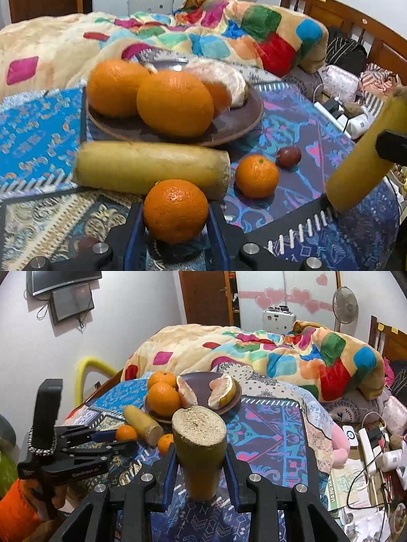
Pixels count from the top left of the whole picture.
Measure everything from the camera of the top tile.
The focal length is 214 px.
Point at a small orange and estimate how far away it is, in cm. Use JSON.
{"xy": [176, 210], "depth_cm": 10.6}
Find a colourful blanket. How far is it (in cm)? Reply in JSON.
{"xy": [210, 31], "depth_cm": 63.0}
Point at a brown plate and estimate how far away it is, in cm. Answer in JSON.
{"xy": [240, 125], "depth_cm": 19.8}
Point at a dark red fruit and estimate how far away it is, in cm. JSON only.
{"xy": [289, 156], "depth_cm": 17.4}
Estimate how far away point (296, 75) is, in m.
0.63
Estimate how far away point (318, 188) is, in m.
0.16
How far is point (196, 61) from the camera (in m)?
0.28
